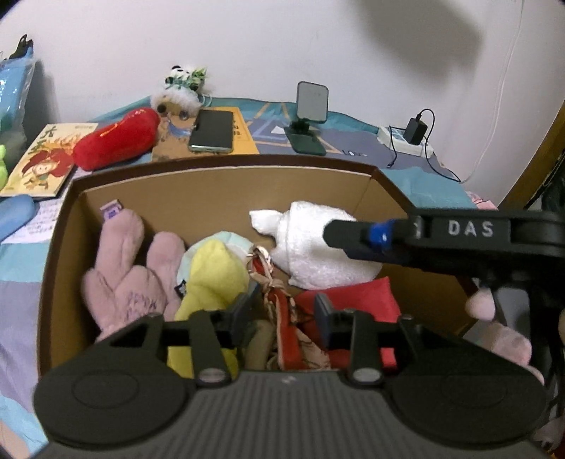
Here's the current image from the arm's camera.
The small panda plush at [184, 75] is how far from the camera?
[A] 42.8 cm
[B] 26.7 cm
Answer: [A] 42.8 cm
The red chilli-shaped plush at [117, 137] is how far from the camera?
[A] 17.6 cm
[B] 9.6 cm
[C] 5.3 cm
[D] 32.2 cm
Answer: [D] 32.2 cm
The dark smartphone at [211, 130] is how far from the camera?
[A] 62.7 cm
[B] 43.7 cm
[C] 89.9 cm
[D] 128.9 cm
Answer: [B] 43.7 cm
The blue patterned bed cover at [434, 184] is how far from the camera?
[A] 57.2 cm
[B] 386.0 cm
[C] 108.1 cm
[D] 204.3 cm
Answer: [A] 57.2 cm
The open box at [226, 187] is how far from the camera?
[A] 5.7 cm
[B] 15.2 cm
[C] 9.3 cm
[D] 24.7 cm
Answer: [D] 24.7 cm
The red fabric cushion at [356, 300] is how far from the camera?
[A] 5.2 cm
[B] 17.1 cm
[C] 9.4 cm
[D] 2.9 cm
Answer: [B] 17.1 cm
